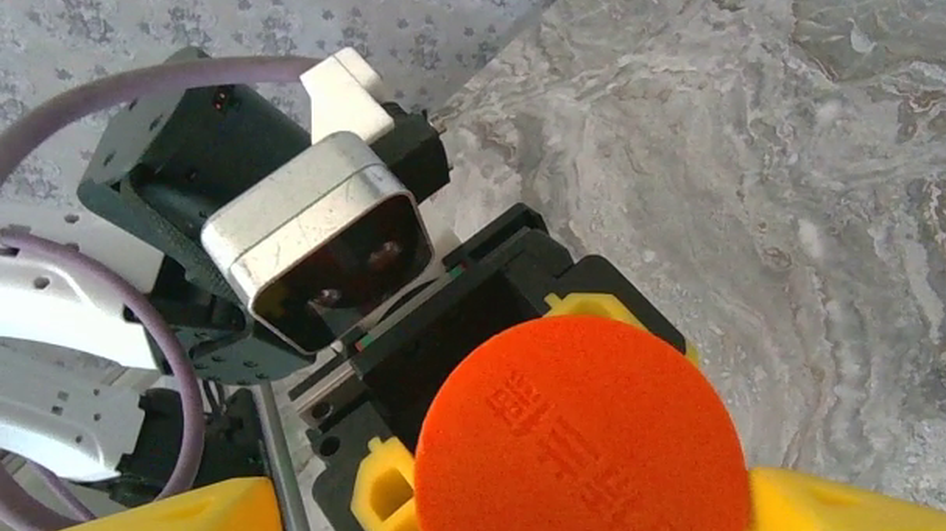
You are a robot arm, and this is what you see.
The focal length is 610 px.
Q: gripper to the orange cap at pixel (583,477): go left or go right?
A: Right.
